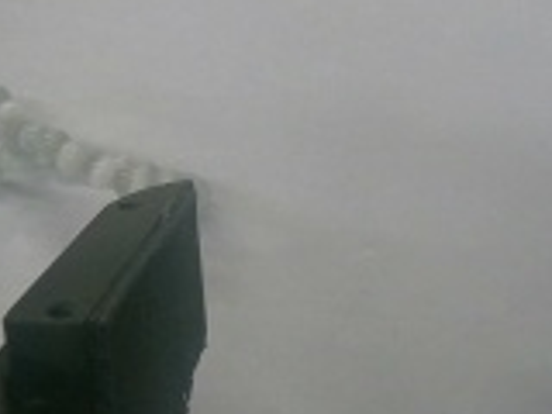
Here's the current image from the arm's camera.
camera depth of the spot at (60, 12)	203 mm
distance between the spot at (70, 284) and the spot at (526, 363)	83 mm
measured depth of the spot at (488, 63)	172 mm
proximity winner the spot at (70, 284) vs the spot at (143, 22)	the spot at (70, 284)
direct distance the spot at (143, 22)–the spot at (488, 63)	87 mm
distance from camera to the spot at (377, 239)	147 mm
